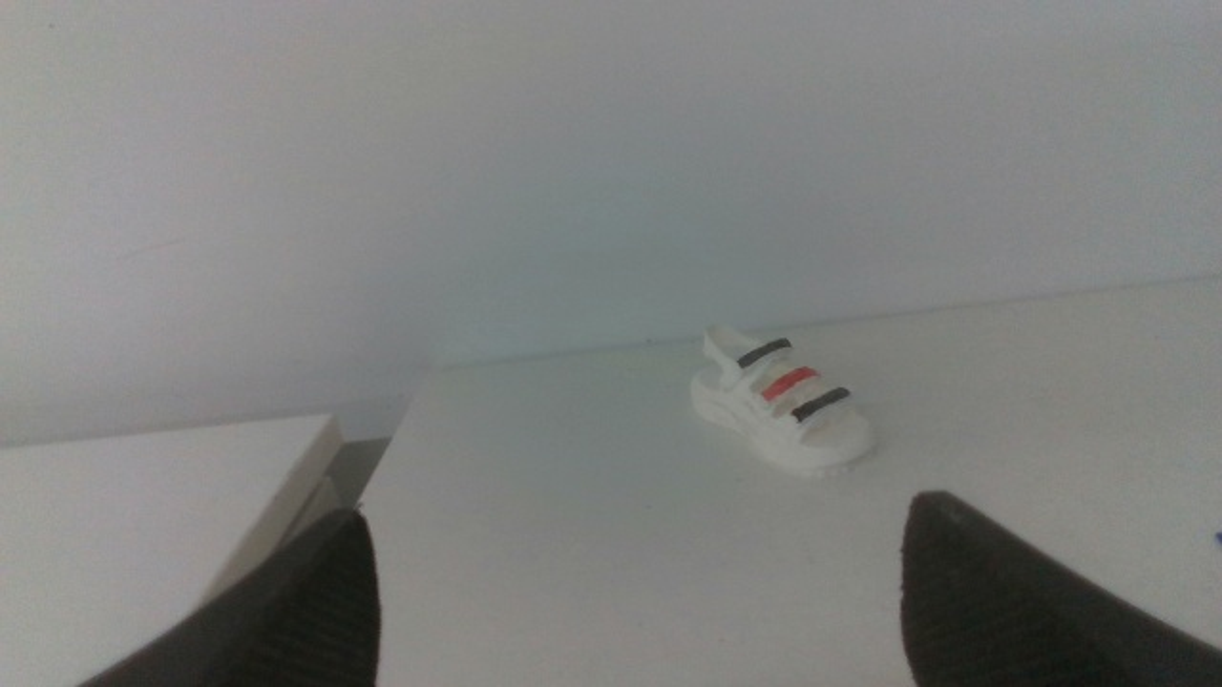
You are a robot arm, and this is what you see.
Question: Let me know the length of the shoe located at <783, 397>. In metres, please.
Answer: Around 0.112 m

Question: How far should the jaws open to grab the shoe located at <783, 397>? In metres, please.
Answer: Around 0.054 m

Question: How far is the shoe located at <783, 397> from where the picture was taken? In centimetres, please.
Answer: Around 47.4 cm

